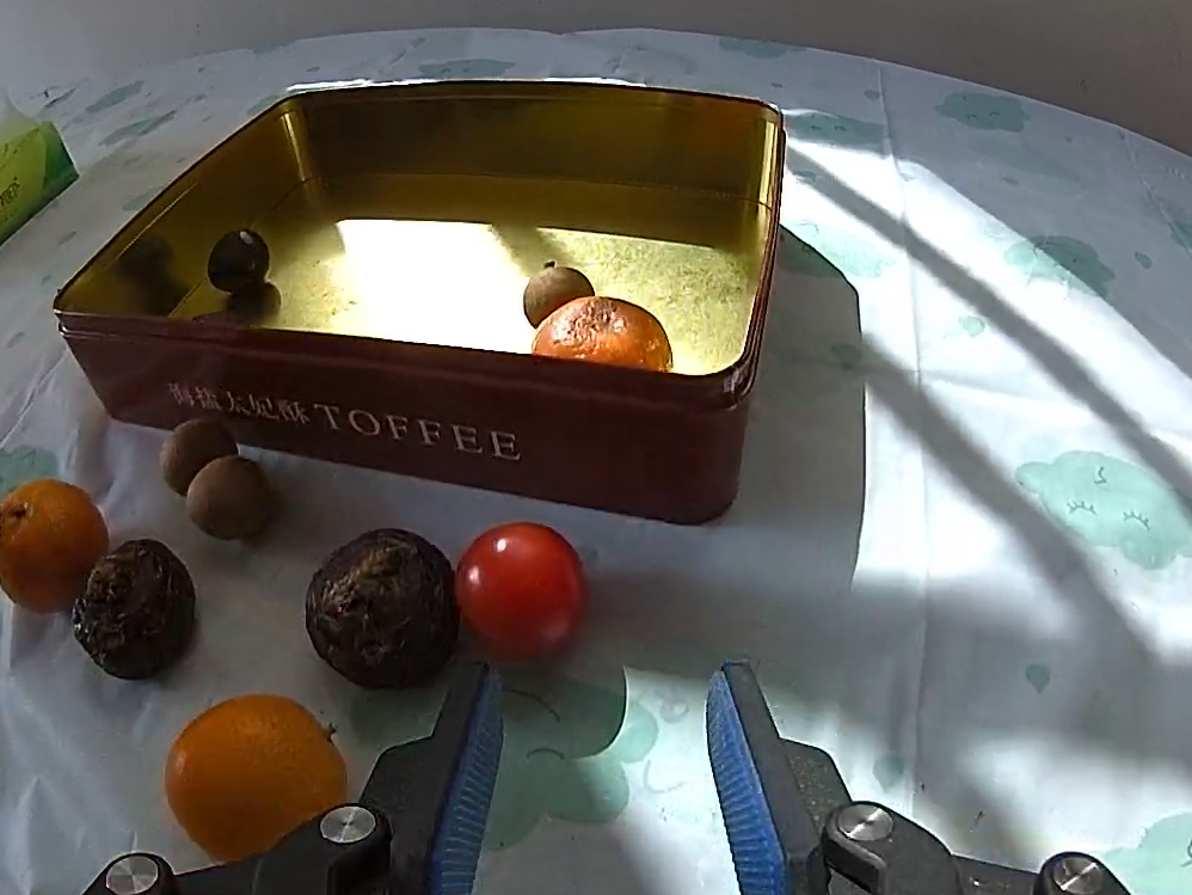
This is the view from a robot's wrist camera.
(1) If someone blew on the orange at [251, 771] from the side facing the middle of the photo, which way would it drift in the image, right or left?
Solution: Left.
(2) To put the small brown fruit at [232, 501] dead centre, is aiming the camera a bit more to the left the correct fix?
Solution: Yes.
(3) Which way, right or left in the image, would the orange at [251, 771] be shoved if the red tomato at [517, 582] were pushed straight into it?
Solution: Left.
(4) After a left-right mirror of this image, would the small brown fruit at [232, 501] sit in the right or left half?
Solution: Right.
